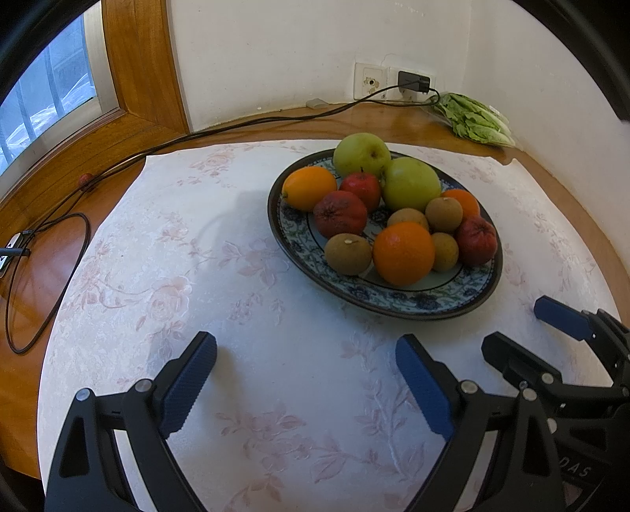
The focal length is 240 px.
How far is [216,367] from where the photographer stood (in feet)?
0.36

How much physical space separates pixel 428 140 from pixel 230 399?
413 mm

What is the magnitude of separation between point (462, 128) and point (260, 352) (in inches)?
19.97

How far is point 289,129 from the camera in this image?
1.021 ft

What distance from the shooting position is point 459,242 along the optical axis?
0.13 metres

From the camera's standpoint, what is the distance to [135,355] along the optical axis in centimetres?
10.8

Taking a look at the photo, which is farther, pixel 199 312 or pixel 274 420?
pixel 199 312

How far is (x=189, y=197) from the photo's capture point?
0.637 ft

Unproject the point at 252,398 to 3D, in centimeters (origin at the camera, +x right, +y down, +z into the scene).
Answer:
(-2.6, 6.0, 10.1)

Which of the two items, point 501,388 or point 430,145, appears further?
point 430,145

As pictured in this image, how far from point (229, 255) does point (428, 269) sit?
0.12 metres

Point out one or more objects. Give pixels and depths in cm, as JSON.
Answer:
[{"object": "fruit plate", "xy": [478, 301], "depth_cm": 11.1}]

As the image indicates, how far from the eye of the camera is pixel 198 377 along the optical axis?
0.09 metres

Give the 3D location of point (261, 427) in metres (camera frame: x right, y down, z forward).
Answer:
(-0.021, 0.072, 0.093)

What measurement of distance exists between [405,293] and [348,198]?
0.208ft

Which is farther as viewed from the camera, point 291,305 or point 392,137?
point 392,137

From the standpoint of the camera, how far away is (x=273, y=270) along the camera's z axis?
5.74 inches

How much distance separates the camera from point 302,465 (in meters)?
0.08
